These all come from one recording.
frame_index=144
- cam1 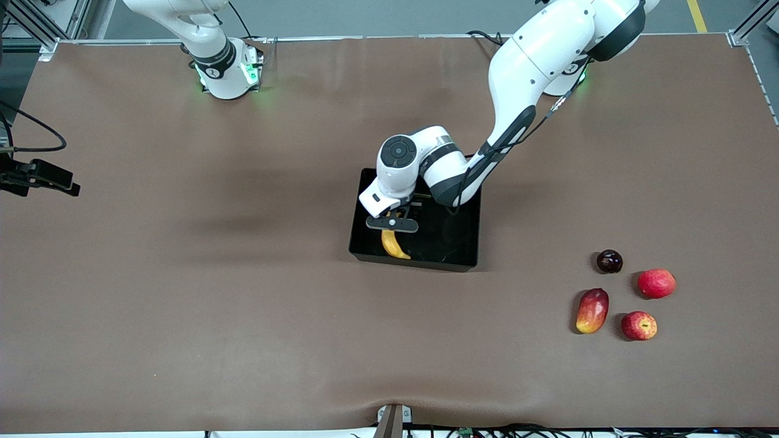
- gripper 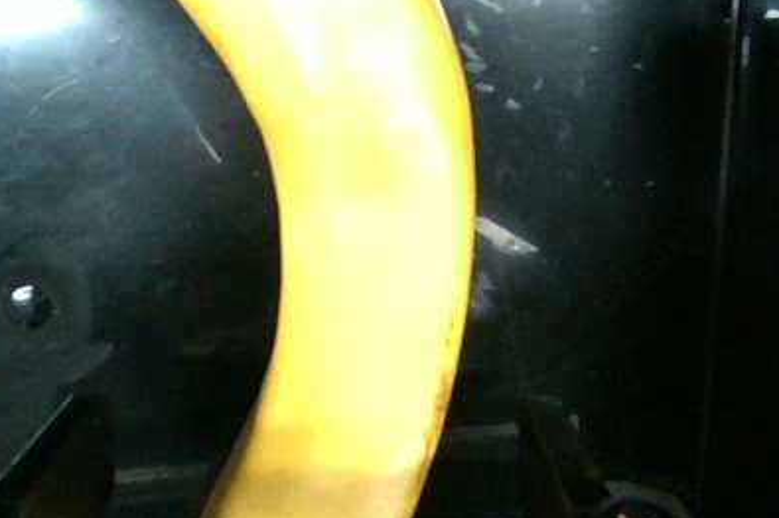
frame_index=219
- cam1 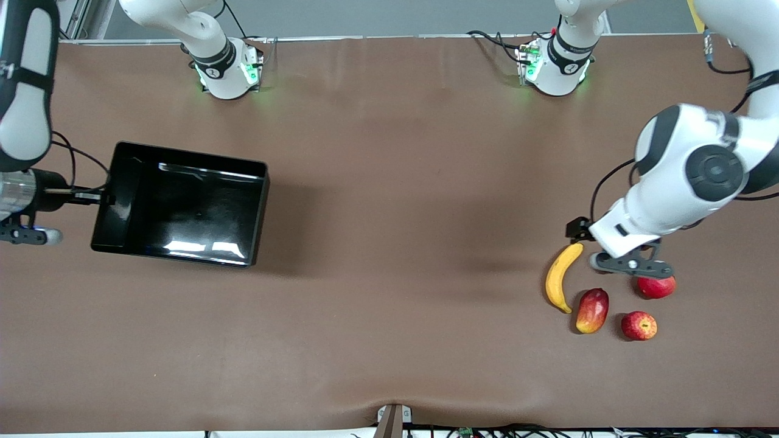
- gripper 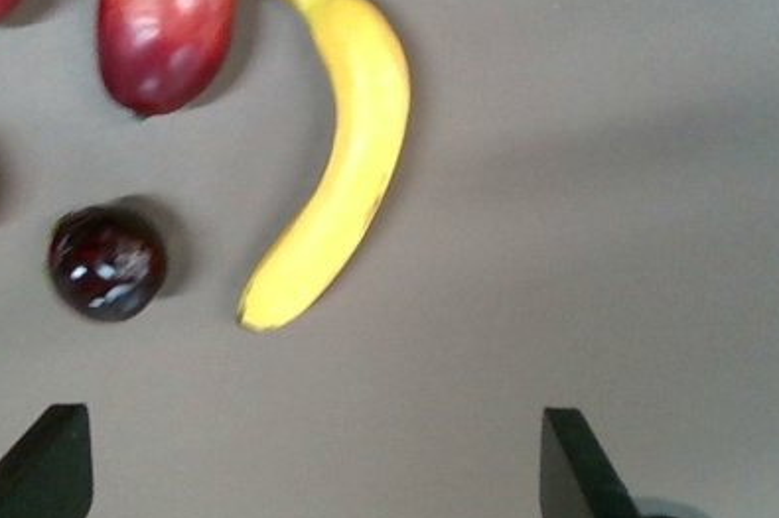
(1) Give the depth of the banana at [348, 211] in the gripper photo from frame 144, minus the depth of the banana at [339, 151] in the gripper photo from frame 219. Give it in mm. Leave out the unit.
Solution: -259
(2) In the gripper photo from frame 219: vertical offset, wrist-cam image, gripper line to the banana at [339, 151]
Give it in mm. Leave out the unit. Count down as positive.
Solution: -47
